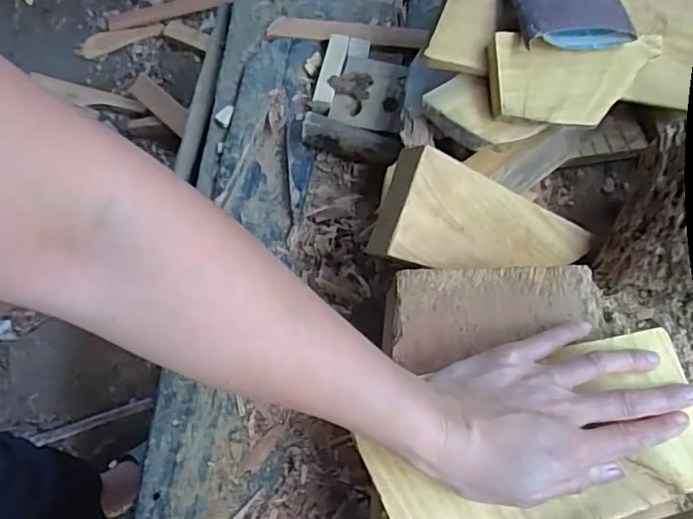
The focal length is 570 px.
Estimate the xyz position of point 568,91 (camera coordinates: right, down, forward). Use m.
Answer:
(0.198, -0.150, 0.510)

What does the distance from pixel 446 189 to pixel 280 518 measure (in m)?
0.325

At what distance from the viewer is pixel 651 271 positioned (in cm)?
46.7

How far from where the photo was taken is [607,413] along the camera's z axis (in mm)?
344

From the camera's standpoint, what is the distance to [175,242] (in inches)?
8.25

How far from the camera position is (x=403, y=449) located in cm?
30.9

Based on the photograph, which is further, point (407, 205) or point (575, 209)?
point (575, 209)

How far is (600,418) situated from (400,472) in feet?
0.408

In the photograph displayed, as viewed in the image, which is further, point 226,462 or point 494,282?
point 226,462

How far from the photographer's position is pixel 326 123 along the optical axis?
59.9 cm

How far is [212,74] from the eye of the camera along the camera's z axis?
2.355 ft

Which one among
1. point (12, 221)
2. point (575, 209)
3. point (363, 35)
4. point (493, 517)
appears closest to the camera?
point (12, 221)

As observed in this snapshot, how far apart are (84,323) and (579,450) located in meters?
0.270

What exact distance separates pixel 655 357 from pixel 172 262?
315mm

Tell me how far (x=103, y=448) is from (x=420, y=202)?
95.7cm

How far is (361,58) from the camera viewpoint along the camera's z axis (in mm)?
639

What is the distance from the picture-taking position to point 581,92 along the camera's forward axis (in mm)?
511

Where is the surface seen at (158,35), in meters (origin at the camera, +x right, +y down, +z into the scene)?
(-0.477, -0.568, 1.444)

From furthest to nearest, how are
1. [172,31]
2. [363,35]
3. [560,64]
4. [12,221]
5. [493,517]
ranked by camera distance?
[172,31] → [363,35] → [560,64] → [493,517] → [12,221]

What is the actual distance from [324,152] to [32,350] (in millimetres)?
900

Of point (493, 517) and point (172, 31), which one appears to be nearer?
point (493, 517)

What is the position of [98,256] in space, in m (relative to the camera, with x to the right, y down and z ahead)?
(-0.085, -0.001, 0.197)

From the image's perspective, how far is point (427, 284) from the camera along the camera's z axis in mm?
417
